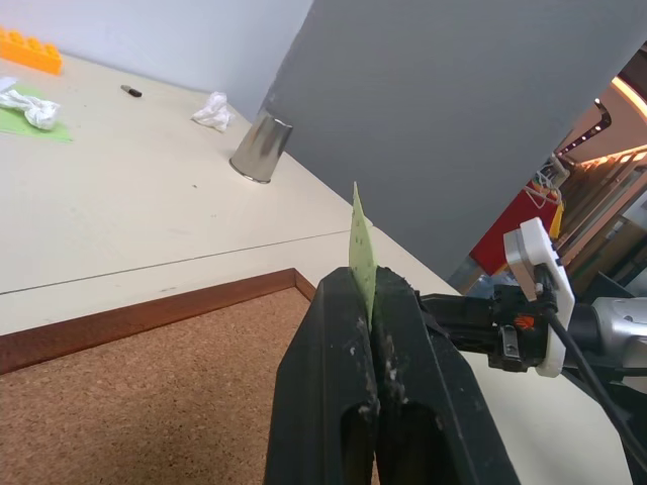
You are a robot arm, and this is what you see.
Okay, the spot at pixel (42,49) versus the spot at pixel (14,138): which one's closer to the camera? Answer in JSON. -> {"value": "spot at pixel (14,138)"}
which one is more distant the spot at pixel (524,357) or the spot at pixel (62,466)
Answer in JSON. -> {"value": "spot at pixel (524,357)"}
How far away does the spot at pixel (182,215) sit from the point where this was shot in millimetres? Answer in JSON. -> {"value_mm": 370}
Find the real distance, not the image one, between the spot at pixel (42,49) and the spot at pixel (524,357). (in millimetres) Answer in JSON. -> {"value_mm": 607}
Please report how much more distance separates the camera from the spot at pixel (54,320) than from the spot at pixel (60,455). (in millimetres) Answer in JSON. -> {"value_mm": 64}
